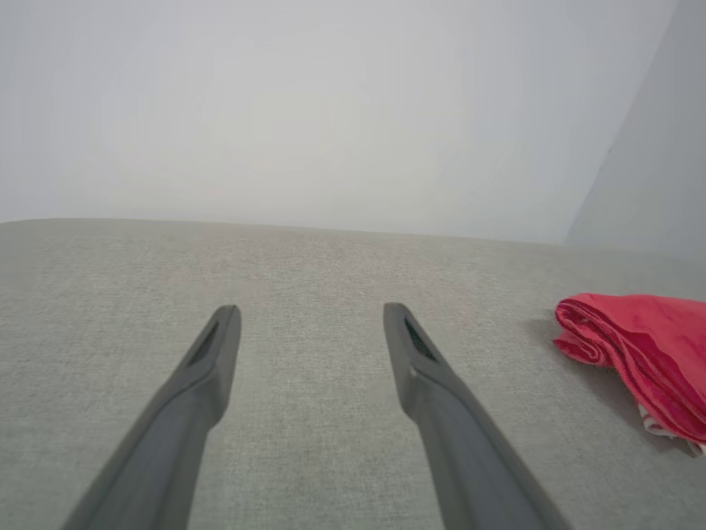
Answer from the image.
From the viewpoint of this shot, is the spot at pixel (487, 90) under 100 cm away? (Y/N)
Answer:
Y
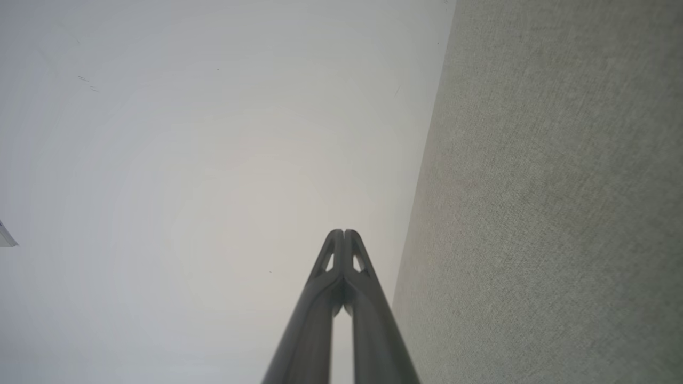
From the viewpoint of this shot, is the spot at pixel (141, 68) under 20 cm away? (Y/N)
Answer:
N
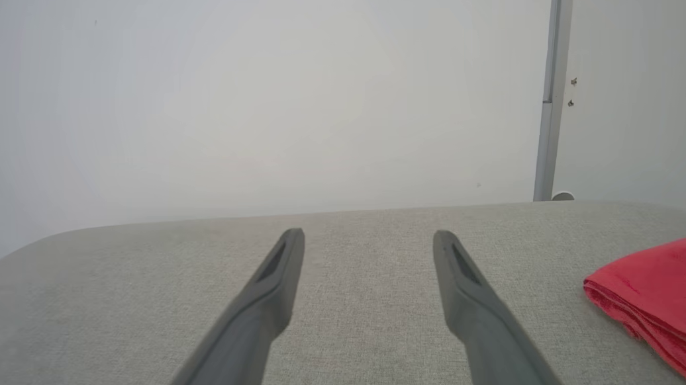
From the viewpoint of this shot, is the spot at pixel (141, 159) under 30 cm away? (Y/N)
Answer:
N
